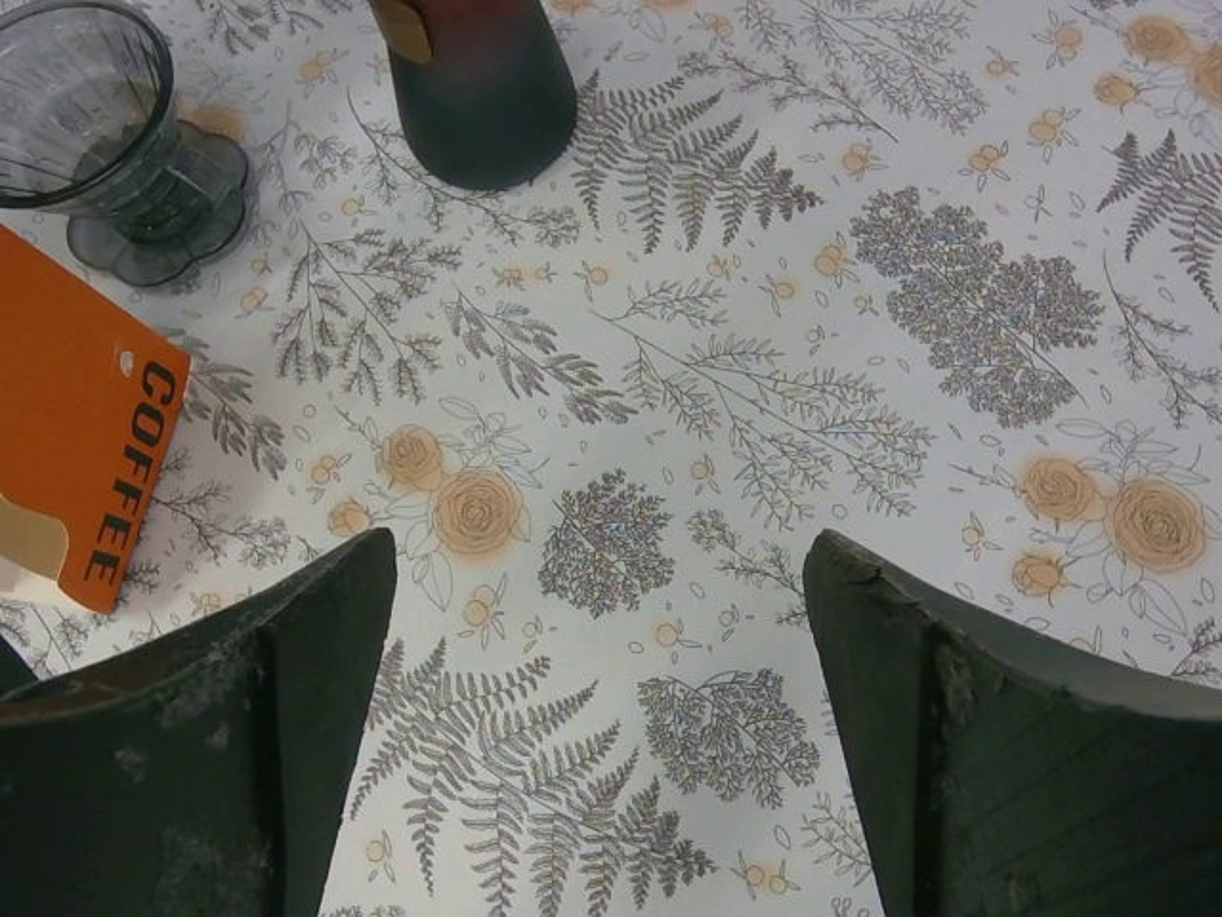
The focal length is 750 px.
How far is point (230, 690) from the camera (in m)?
0.084
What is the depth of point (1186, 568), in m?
0.306
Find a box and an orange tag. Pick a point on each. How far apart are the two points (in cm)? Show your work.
Box: at (90, 383), depth ≈ 29.4 cm
Orange tag: at (401, 33), depth ≈ 30.0 cm
Gap across the image ≈ 18.7 cm
Depth gap = 30.0 - 29.4 = 0.6 cm
Total distance = sqrt(gap across the image^2 + depth gap^2) = sqrt(18.7^2 + 0.6^2) = 18.7 cm
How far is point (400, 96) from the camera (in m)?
0.348
